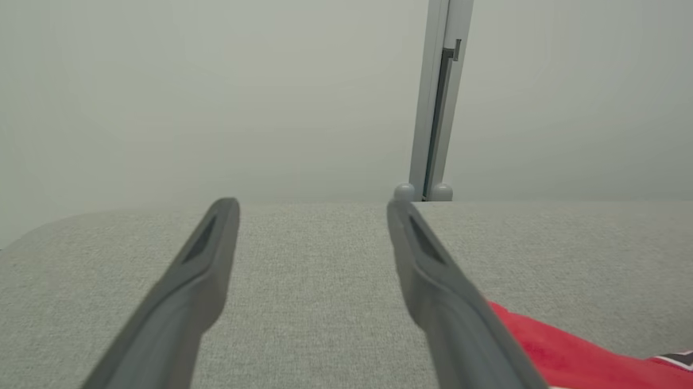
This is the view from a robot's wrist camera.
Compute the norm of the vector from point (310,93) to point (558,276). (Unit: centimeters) 49.0cm
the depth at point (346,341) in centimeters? 26.3cm
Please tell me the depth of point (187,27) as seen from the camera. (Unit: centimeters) 61.6cm
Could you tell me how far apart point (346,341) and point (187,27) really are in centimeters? 57.9cm
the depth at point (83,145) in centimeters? 71.4cm
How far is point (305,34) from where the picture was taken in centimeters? 62.8cm
